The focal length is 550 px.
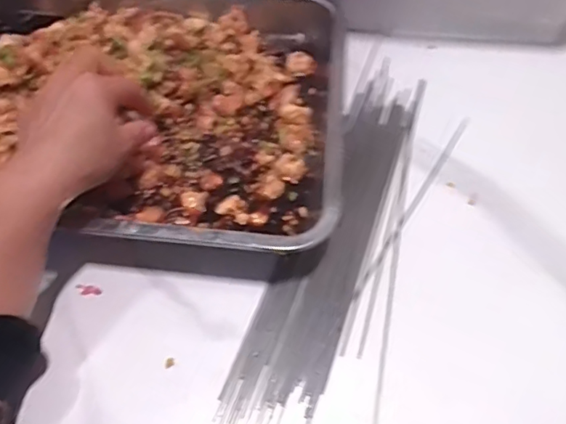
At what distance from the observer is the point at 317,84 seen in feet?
1.74

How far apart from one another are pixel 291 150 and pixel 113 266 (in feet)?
0.57

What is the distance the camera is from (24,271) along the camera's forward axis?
0.34 m

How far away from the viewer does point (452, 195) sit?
0.47 meters

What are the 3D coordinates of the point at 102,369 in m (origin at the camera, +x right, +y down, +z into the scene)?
(-0.126, 0.110, 0.361)

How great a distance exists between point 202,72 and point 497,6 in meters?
0.29

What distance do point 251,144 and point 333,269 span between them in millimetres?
132

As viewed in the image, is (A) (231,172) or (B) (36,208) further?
(A) (231,172)

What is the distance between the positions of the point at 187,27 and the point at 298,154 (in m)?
0.18

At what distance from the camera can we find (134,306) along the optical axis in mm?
391

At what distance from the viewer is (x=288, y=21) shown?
0.63 meters

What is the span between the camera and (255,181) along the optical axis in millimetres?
452

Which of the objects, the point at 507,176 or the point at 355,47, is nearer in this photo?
the point at 507,176

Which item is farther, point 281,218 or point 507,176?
point 507,176

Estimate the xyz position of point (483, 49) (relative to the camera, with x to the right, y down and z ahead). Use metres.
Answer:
(0.195, -0.158, 0.589)

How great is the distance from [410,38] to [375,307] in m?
0.30

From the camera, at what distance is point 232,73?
1.675 feet

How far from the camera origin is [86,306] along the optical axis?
38.9 centimetres

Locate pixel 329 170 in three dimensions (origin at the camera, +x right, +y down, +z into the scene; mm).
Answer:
(33, -29, 420)

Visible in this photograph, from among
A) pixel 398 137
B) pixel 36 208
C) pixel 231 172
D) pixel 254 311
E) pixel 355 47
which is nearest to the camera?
pixel 36 208

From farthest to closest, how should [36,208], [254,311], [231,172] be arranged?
[231,172] > [254,311] > [36,208]

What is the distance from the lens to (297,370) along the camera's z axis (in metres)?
0.37

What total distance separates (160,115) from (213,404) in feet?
0.82
